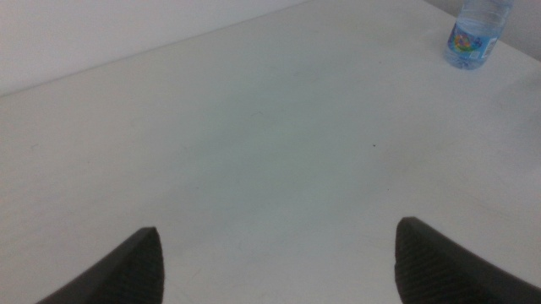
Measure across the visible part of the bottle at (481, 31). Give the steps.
Physical size ≈ 6.3 cm
Endpoints: (455, 22), (498, 38)
Size in the image = sqrt((498 - 455)^2 + (38 - 22)^2) = 46 px
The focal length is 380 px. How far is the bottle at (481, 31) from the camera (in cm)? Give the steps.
Depth = focal length * physical size / size in the image = 380 * 6.3 / 46 = 52.0 cm
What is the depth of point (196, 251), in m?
0.382
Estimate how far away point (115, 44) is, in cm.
56.3
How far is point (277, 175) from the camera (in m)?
0.451
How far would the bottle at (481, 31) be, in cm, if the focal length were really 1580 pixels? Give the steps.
Depth = focal length * physical size / size in the image = 1580 * 6.3 / 46 = 216.4 cm
